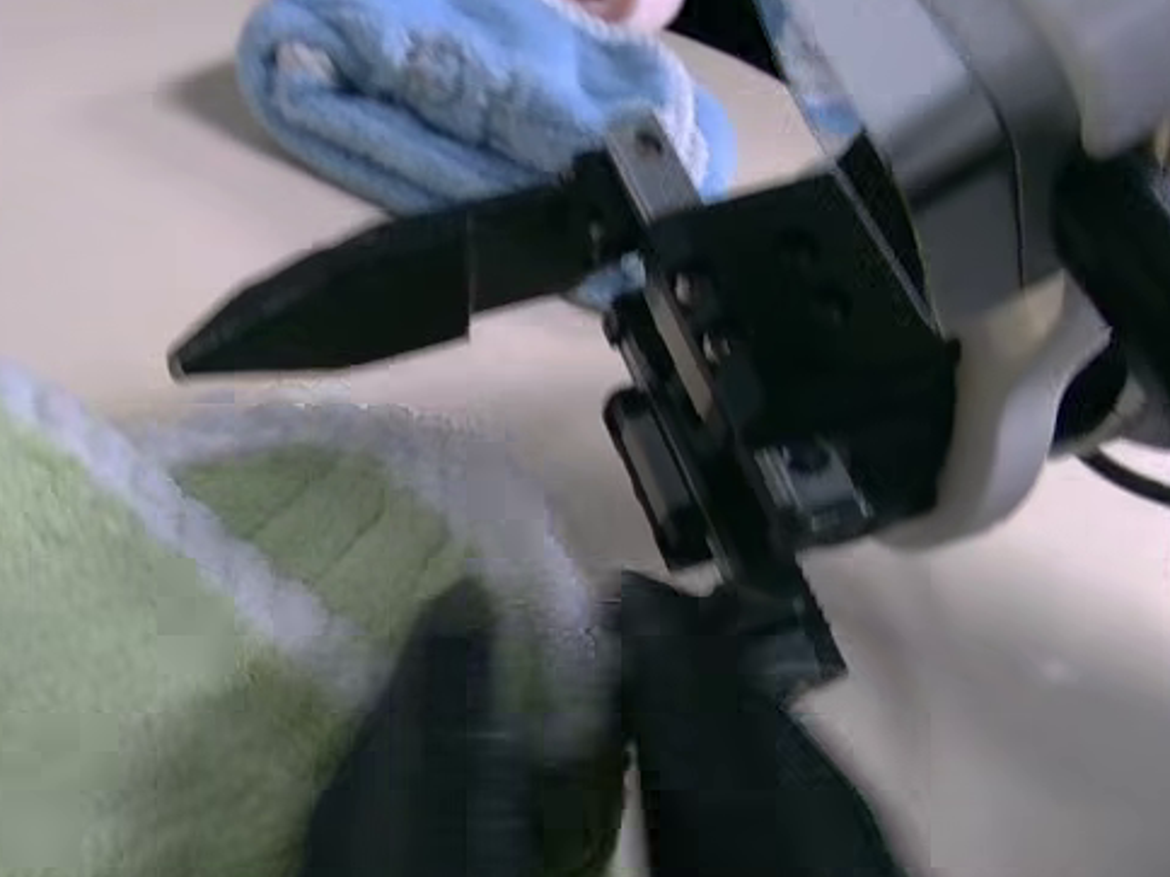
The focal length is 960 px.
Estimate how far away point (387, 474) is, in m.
0.139
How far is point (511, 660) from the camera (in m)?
0.087
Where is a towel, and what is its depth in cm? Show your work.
Pixel: (426, 73)
Opposite edges: (243, 87), (683, 65)
Size in the image = √((683 - 243)² + (87 - 65)²) = 441 px
Real size ≈ 14.8 cm
Distance = focal length × real size / size in the image = 960 × 14.8 / 441 = 32.2 cm
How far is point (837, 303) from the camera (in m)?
0.136
